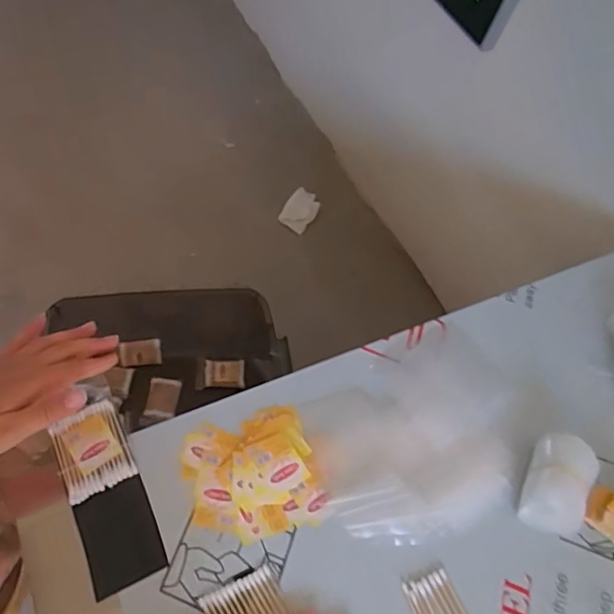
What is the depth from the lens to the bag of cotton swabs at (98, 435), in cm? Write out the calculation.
Edge pixels: (82, 386), (116, 486)
Physical span parallel to the image plane ≈ 9.5 cm
Apparent span = √((116 − 82)² + (486 − 386)²) = 106 px
Focal length ≈ 550 px
Distance = focal length × physical span / apparent span = 550 × 9.5 / 106 = 49.3 cm
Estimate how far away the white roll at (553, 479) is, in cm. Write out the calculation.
Edge pixels: (574, 435), (544, 532)
Physical span parallel to the image plane ≈ 9.2 cm
Apparent span = √((574 − 544)² + (532 − 435)²) = 102 px
Distance = focal length × physical span / apparent span = 550 × 9.2 / 102 = 49.6 cm
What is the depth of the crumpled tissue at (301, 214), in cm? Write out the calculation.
Edge pixels: (313, 193), (288, 229)
Physical span parallel to the image plane ≈ 9.8 cm
Apparent span = √((313 − 288)² + (229 − 193)²) = 44 px
Distance = focal length × physical span / apparent span = 550 × 9.8 / 44 = 122.5 cm
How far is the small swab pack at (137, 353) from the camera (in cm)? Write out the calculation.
Edge pixels: (118, 356), (161, 351)
Physical span parallel to the image plane ≈ 7.9 cm
Apparent span = √((161 − 118)² + (356 − 351)²) = 43 px
Distance = focal length × physical span / apparent span = 550 × 7.9 / 43 = 101.0 cm
